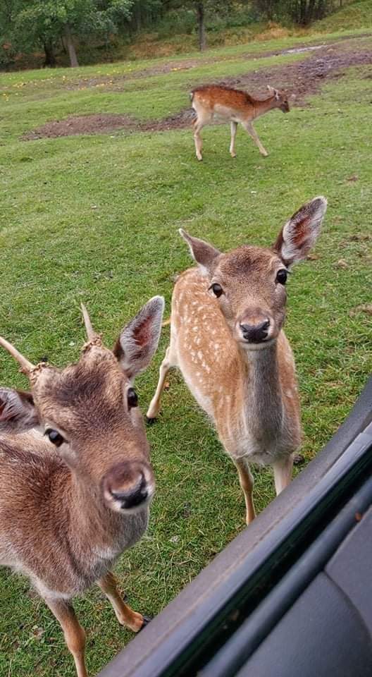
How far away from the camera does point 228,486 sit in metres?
3.35

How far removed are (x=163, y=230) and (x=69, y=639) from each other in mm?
5178

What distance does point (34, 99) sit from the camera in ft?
57.1

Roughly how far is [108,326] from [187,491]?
6.99 feet

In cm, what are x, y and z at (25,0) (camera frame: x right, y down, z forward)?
(-914, -1925, 2920)

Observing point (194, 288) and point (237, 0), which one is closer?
point (194, 288)

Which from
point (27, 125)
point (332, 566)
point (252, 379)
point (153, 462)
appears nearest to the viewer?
point (332, 566)

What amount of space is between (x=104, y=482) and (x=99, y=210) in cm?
649

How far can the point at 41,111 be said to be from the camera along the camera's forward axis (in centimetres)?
1480

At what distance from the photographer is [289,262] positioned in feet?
9.00

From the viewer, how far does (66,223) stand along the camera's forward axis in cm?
736

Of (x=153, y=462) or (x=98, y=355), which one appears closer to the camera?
(x=98, y=355)

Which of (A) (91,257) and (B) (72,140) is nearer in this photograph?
(A) (91,257)

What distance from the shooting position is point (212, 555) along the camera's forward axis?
296 cm

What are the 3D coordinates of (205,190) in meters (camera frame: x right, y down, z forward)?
(0.30, -2.29, 7.92)

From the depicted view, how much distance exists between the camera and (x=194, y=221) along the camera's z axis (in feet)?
22.6

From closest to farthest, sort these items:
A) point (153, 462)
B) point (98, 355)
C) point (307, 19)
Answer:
point (98, 355) < point (153, 462) < point (307, 19)

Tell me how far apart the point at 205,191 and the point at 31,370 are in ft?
20.6

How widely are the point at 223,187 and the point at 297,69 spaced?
9.62 meters

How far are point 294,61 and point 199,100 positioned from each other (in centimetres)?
858

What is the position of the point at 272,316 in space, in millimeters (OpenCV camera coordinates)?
(398, -102, 2363)

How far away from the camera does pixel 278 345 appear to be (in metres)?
3.05

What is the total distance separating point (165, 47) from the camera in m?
29.7
